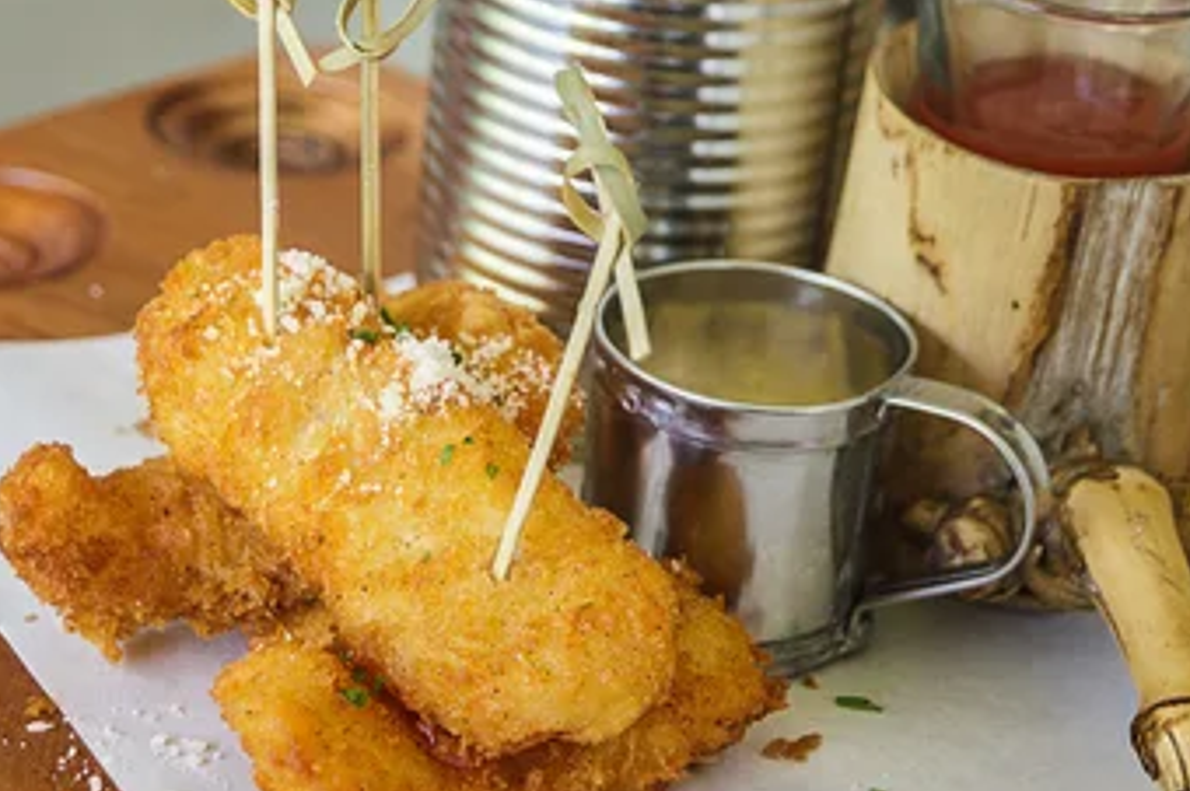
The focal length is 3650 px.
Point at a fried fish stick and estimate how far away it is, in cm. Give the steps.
Position in the image: (194, 533)
Edge pixels: (33, 589), (551, 337)
Size in pixels = sqrt((551 - 33)**2 + (589 - 337)**2) = 576 px
Real size ~ 8.4 cm
Depth = focal length * real size / size in pixels = 3650 * 8.4 / 576 = 53.2 cm
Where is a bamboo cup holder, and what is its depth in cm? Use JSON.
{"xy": [1083, 397], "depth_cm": 56.3}
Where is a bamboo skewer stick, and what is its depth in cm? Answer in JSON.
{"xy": [271, 19], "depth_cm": 51.2}
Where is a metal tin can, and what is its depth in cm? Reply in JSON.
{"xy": [652, 22], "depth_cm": 58.0}
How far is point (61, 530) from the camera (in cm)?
52.2
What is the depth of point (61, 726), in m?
0.520
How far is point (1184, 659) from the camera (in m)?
0.507
